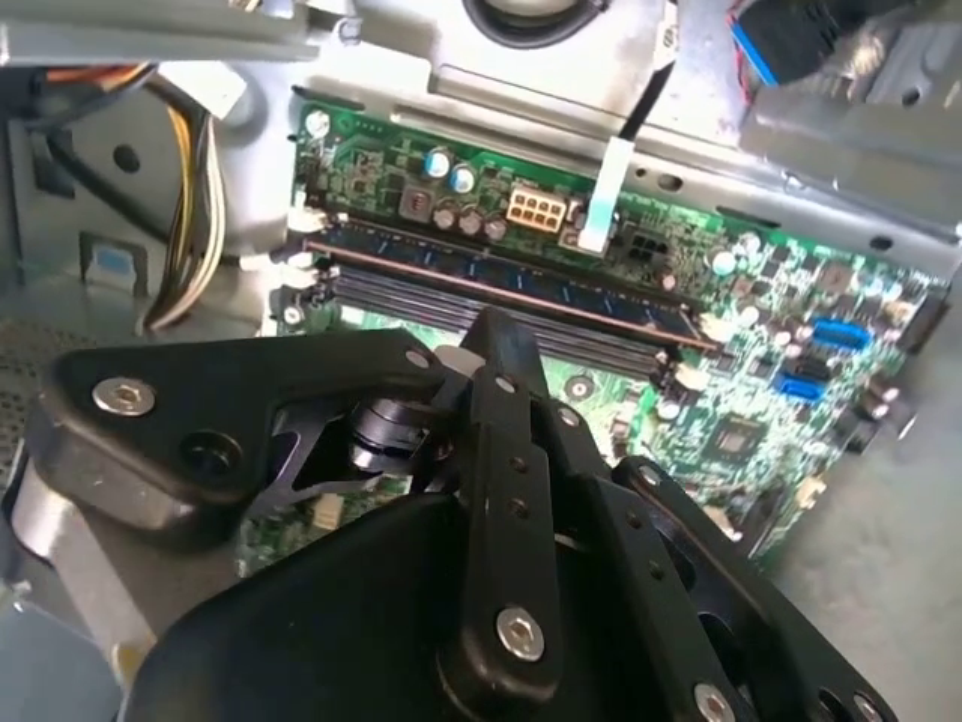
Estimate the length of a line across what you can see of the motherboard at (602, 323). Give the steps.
True size ~ 24.3 cm
Edges: (293, 204), (878, 429)
Apparent size = sqrt((878 - 293)**2 + (429 - 204)**2) = 627 px
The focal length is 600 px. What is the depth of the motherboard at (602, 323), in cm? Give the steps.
Depth = focal length * true size / apparent size = 600 * 24.3 / 627 = 23.3 cm
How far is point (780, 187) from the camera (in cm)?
21.6
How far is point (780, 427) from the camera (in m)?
0.25
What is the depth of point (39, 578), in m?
0.07
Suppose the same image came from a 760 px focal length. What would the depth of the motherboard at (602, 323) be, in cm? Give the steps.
Depth = focal length * true size / apparent size = 760 * 24.3 / 627 = 29.5 cm
